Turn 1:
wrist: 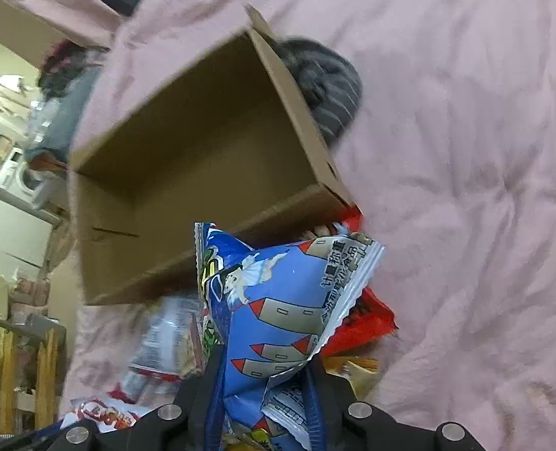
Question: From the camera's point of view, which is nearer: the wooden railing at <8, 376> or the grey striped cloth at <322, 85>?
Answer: grey striped cloth

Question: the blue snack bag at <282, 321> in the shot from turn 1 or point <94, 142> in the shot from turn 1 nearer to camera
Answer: blue snack bag at <282, 321> in the shot from turn 1

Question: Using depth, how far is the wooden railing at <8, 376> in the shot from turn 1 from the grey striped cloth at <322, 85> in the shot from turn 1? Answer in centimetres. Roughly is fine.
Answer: 180

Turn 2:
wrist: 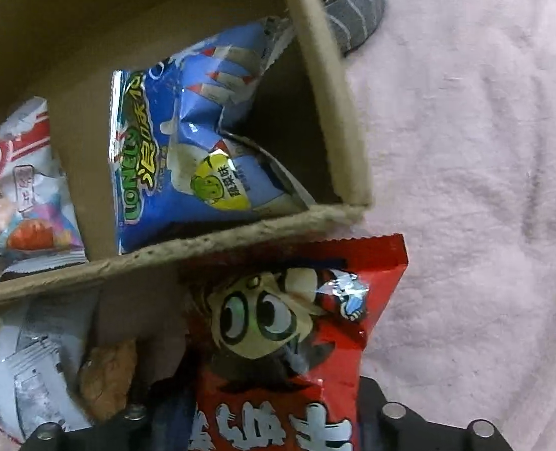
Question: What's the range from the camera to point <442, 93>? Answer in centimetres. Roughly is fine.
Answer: 14

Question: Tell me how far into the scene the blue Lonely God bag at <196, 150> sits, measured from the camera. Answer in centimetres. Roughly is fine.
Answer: 9

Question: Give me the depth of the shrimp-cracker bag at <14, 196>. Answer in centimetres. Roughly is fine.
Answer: 14

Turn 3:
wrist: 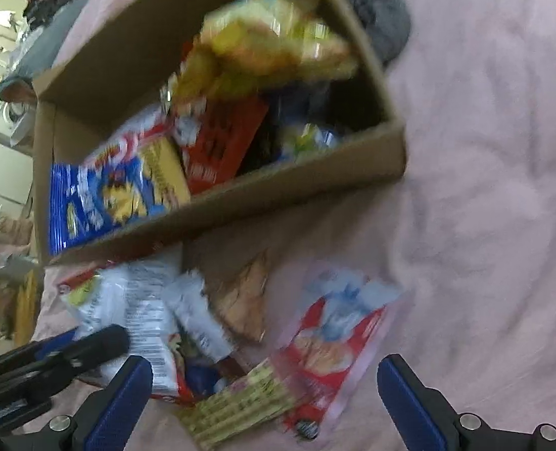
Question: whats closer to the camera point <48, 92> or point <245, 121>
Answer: point <245, 121>

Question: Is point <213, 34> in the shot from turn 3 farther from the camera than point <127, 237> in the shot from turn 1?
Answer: No

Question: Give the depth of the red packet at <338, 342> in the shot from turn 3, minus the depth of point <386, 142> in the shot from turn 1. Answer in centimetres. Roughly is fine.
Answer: -12

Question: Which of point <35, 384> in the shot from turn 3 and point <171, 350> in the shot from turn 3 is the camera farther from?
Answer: point <171, 350> in the shot from turn 3

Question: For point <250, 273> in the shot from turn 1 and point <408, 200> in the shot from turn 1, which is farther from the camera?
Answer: point <408, 200> in the shot from turn 1

